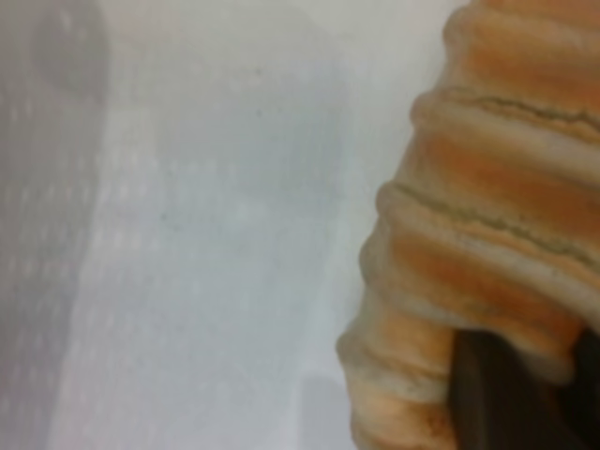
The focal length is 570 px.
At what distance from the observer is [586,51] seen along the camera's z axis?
11.5 cm

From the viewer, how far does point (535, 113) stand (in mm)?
116

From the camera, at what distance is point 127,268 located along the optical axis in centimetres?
16.3

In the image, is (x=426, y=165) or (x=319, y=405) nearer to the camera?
(x=426, y=165)

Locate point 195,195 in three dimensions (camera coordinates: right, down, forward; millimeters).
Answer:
(-28, -9, 158)

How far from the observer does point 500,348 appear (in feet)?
0.37

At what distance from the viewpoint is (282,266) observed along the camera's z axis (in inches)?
6.08

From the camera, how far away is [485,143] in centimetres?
11.7

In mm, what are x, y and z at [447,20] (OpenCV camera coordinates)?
(36, -49, 135)

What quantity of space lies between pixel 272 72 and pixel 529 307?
0.284ft

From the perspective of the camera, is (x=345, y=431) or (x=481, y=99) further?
(x=345, y=431)

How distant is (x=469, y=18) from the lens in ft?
0.42

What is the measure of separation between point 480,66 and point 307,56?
4.6 cm

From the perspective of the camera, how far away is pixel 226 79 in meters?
0.15

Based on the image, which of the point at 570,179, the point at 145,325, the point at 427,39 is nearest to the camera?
the point at 570,179

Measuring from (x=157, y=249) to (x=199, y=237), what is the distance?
0.50 inches

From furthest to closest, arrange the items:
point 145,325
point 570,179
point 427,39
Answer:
point 145,325 > point 427,39 > point 570,179

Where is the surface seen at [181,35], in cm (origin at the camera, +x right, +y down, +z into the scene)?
(-3.1, -5.3, 15.5)

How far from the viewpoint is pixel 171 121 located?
0.517 feet

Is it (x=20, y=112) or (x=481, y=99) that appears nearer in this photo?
(x=481, y=99)

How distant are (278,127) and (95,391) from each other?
0.306 ft

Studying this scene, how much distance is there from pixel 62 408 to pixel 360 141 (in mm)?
117

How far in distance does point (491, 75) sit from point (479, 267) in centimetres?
4.2
